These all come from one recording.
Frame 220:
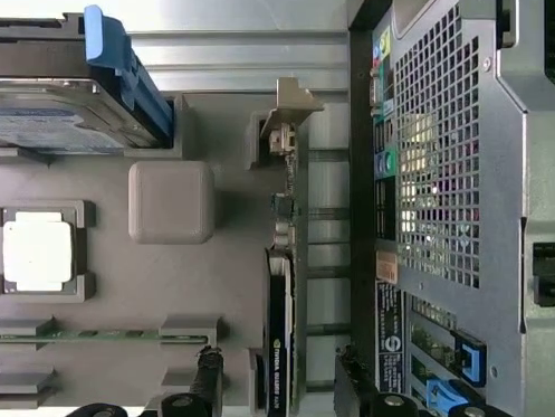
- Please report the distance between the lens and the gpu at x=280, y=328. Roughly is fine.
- About 9 in
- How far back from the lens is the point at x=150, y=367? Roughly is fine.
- About 11 in
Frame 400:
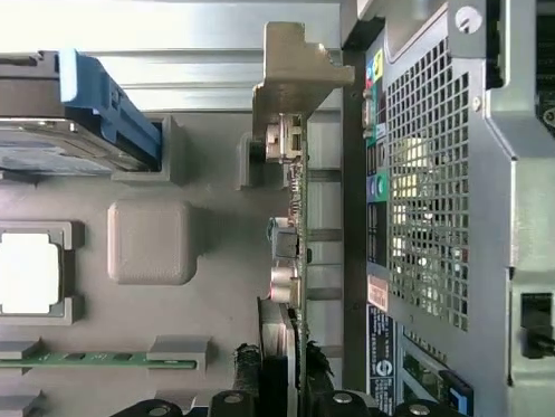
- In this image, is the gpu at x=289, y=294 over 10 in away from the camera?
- No
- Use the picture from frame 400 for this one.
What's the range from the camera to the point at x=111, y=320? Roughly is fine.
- About 11 in
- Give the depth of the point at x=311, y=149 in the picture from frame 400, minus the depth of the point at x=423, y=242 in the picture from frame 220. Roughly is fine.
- 3 in
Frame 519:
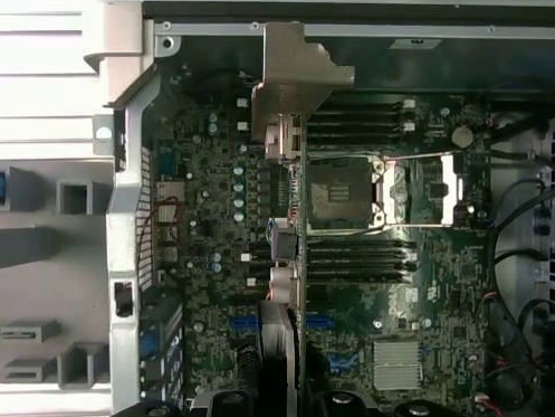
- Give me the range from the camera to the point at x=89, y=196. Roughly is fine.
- About 14 in
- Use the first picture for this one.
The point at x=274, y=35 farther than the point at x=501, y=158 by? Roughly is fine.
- About 6 in
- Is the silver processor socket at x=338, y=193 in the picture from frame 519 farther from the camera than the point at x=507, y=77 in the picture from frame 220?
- Yes
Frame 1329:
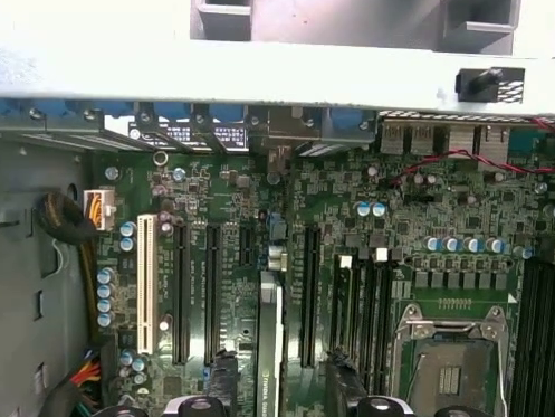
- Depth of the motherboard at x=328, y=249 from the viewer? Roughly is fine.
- About 11 in
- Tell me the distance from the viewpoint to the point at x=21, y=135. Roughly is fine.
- About 7 in
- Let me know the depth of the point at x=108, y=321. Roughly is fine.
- About 10 in
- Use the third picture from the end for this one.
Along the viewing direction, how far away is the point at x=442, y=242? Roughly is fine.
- About 7 in
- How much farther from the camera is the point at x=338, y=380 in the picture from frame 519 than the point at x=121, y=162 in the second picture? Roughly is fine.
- 7 in
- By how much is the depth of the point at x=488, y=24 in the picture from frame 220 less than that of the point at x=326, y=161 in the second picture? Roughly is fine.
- 6 in
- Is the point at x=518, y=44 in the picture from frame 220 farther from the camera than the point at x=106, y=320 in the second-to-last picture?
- No
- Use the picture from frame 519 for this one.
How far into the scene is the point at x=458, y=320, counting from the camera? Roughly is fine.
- About 16 in
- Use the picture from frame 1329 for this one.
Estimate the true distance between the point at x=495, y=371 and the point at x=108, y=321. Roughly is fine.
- About 10 in
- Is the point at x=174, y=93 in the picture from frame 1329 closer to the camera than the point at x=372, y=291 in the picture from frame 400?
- Yes
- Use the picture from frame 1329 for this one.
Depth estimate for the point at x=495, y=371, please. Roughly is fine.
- About 11 in
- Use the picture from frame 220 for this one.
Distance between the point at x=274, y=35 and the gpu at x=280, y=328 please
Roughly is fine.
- About 8 in
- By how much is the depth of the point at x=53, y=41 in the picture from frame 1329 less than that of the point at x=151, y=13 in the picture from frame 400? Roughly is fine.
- 7 in
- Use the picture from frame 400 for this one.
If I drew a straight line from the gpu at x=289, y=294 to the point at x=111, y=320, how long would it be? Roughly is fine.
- About 7 in
